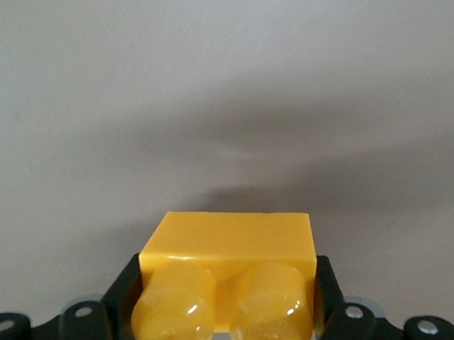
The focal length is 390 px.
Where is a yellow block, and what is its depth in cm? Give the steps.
Location: (228, 247)
Opposite edges: (144, 285), (313, 287)
Span in the image = √((313 - 144)² + (287 - 285)²) = 169 px
Real span ≈ 5.7 cm
Distance = focal length × real span / span in the image = 390 × 5.7 / 169 = 13.2 cm
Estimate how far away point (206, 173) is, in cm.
22.2
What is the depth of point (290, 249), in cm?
13.3
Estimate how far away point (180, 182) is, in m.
0.224
